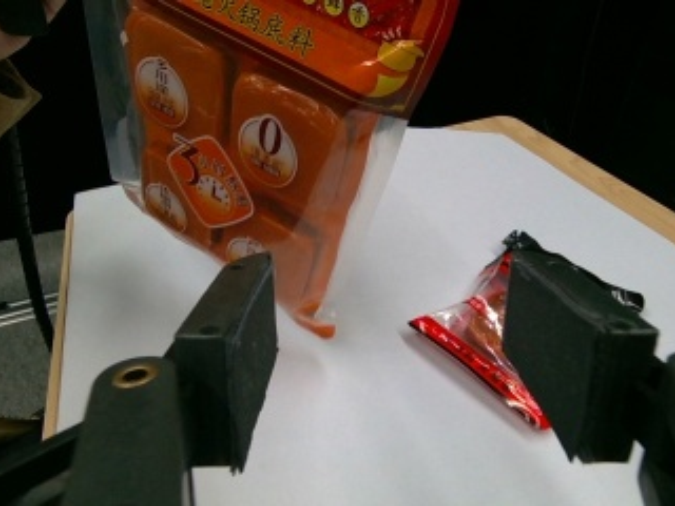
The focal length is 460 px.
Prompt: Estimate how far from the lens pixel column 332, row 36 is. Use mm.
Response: Pixel column 332, row 36 sits about 184 mm away.

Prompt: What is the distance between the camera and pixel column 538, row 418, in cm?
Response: 27.0 cm, roughly.

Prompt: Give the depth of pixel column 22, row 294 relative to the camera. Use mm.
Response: It's about 1328 mm away.

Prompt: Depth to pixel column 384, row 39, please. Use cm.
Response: 17.7 cm, roughly.

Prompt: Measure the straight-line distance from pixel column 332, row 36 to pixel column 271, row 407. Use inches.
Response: About 8.6 in, straight-line.

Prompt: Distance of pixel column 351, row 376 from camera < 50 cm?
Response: yes

